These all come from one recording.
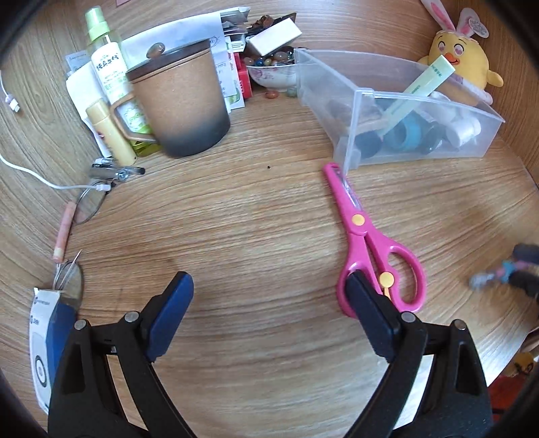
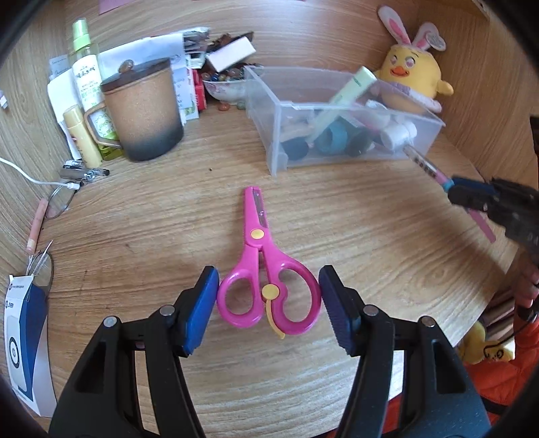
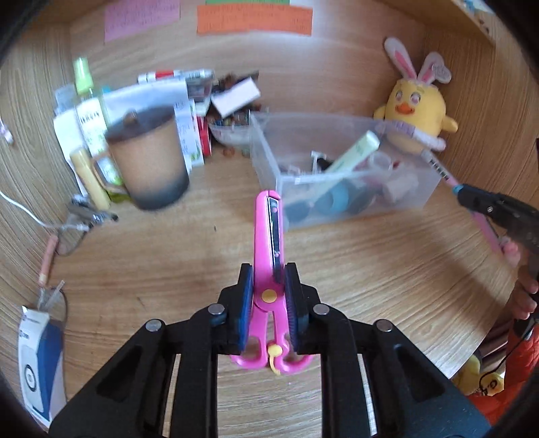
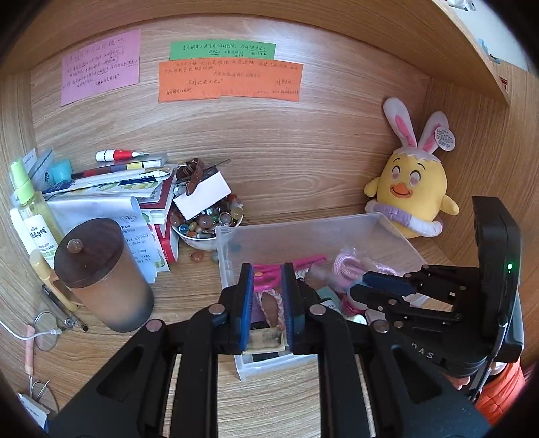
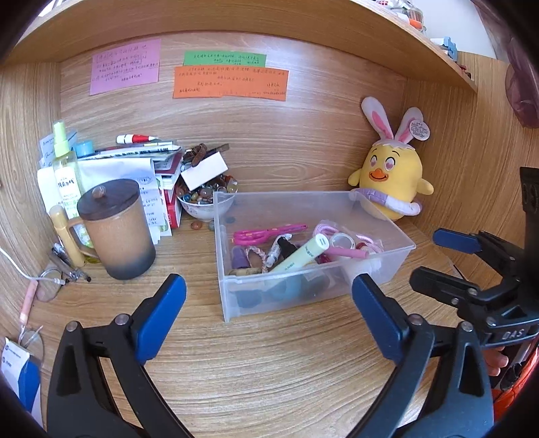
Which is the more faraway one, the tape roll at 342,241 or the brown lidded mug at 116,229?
the tape roll
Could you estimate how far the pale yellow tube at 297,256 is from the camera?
around 0.18 m
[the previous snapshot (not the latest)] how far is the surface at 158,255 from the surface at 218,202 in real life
around 0.12 m
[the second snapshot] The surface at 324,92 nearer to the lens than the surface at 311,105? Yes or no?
no
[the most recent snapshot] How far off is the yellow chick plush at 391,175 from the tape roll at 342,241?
around 0.21 m
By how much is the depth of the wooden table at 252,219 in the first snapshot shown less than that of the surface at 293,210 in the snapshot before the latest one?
0.26 m
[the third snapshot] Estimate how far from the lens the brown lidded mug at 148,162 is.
around 0.19 m
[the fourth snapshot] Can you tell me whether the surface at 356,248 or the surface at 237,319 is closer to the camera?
the surface at 237,319
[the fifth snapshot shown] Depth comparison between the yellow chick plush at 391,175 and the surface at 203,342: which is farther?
the yellow chick plush at 391,175
